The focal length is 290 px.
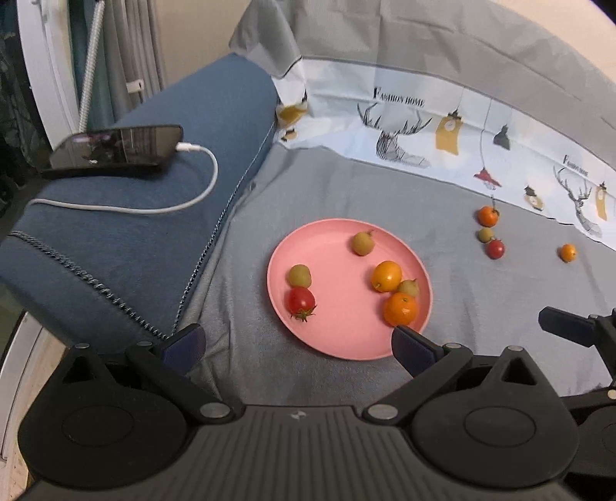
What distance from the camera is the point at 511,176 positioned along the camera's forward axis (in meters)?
0.549

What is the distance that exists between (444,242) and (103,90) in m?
0.866

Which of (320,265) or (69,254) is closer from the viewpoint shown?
(69,254)

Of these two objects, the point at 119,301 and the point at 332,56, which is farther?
the point at 332,56

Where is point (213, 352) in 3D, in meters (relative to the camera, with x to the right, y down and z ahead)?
(-0.087, 0.094, 0.267)

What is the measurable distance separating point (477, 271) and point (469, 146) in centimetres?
38.7

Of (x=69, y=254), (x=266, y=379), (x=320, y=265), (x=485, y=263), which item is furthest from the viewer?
(x=485, y=263)

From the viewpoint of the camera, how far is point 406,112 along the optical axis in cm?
56.1

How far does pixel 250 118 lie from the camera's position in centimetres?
41.6

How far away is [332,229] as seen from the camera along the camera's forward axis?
38.6cm

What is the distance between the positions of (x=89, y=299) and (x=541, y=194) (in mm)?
862

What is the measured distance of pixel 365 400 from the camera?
0.858 ft

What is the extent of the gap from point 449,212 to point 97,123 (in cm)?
86.8

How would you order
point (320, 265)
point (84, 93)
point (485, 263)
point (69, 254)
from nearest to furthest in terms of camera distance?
1. point (69, 254)
2. point (320, 265)
3. point (485, 263)
4. point (84, 93)

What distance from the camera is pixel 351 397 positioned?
264 millimetres

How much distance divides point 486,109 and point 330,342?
0.663 meters

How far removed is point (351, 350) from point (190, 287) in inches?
7.25

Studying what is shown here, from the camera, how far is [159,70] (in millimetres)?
738

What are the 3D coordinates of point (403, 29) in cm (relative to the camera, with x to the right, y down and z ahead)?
(22.5, -50.3, 45.2)

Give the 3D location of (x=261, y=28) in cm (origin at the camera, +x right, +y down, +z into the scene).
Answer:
(-9.0, -51.8, 49.2)

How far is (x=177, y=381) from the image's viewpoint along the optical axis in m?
0.071

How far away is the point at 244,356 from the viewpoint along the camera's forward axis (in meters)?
0.272

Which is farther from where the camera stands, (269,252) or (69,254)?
(269,252)
